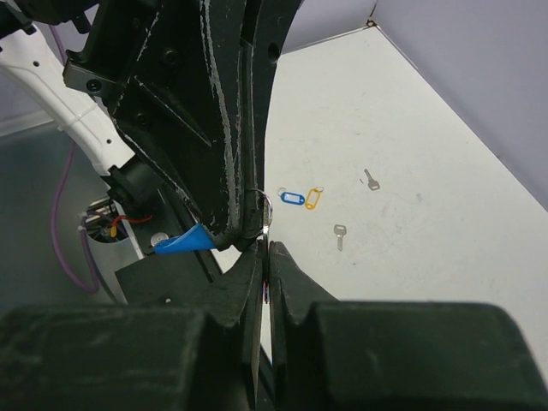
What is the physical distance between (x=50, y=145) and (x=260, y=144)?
26.75 inches

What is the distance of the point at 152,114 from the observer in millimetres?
148

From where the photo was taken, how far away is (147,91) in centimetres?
13.9

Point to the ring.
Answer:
(263,206)

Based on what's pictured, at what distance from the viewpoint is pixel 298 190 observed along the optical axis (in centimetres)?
68.5

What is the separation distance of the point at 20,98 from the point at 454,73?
37.97 inches

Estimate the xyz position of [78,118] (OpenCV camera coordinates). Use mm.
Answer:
(-260, -115, 449)

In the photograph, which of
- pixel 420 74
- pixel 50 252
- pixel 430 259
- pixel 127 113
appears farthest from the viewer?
pixel 420 74

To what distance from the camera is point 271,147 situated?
2.370 feet

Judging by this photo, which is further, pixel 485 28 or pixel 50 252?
pixel 485 28

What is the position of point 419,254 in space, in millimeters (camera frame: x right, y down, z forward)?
(288, 99, 659)

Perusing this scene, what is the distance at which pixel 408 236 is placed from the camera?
0.67 meters

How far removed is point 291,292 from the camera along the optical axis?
0.09 meters

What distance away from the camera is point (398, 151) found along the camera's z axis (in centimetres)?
76.6

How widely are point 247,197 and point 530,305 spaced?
2.470 feet

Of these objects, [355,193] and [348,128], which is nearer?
[355,193]

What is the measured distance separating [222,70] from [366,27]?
0.99m

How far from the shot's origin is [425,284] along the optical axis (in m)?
0.63

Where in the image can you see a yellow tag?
(313, 199)
